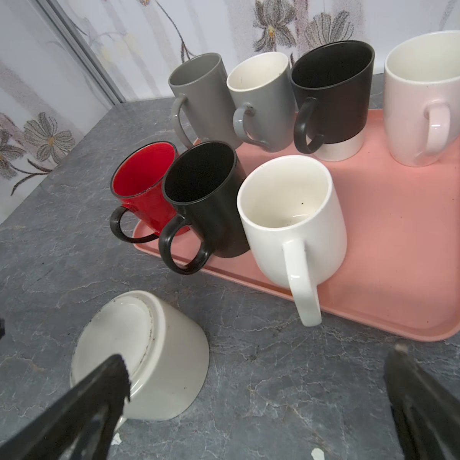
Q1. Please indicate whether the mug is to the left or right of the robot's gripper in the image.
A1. right

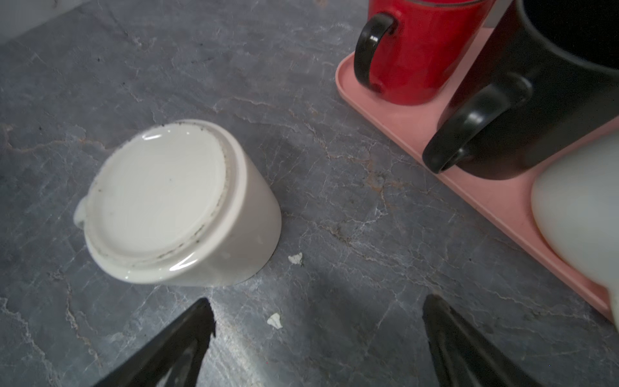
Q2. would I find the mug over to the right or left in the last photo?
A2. right

